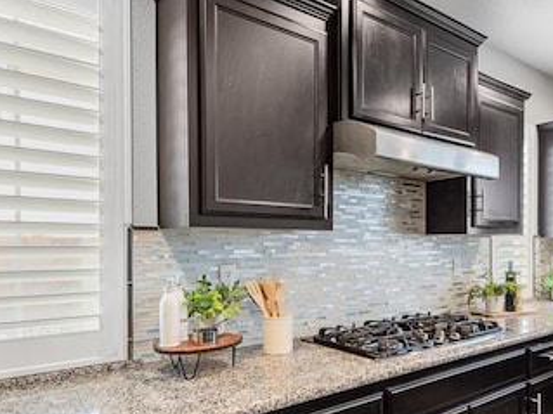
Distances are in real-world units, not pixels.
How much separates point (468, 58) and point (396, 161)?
0.95m

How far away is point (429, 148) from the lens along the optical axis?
2.14 meters

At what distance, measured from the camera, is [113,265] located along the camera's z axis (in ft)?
6.24

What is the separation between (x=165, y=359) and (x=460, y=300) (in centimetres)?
205

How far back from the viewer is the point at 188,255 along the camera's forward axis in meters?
2.05

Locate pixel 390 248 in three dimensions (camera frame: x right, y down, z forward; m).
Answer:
(0.69, 0.25, 2.73)

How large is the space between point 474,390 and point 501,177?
1.50 metres

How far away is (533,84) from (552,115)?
0.37 metres

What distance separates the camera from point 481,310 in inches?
119

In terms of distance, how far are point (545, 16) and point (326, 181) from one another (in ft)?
6.92

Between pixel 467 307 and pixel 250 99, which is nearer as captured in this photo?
pixel 250 99

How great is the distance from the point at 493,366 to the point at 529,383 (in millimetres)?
370

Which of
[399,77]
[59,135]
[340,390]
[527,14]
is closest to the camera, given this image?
[340,390]

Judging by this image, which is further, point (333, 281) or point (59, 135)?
point (333, 281)

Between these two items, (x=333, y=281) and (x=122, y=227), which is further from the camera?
(x=333, y=281)

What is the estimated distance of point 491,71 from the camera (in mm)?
3464

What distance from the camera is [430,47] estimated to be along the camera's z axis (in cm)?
238

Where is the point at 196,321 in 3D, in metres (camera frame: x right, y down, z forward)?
(-0.30, 0.45, 1.90)

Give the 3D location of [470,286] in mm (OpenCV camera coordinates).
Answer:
(1385, 566, 3161)

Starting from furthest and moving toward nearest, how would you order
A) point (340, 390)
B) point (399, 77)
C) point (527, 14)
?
point (527, 14) > point (399, 77) > point (340, 390)

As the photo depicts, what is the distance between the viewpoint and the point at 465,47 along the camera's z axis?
2.54 metres

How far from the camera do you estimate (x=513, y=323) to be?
2.56 m

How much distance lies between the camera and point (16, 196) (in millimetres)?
1754
